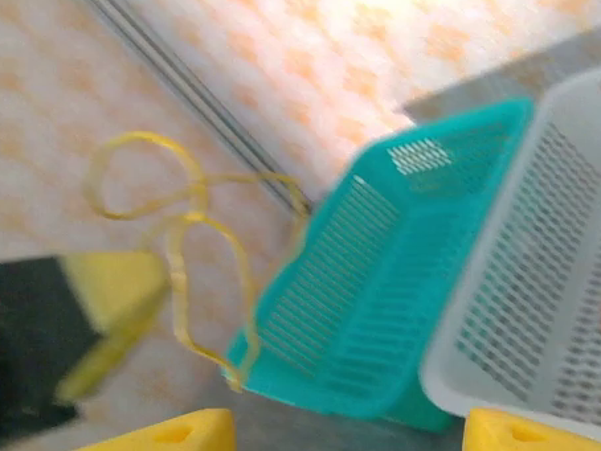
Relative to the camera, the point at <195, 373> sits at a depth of 0.831 m.
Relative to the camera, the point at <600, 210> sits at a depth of 0.461 m.
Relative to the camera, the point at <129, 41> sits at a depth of 0.825 m.
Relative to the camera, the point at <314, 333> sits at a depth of 0.593 m.
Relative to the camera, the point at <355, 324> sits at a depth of 0.606 m.
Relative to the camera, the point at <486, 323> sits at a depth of 0.380 m.
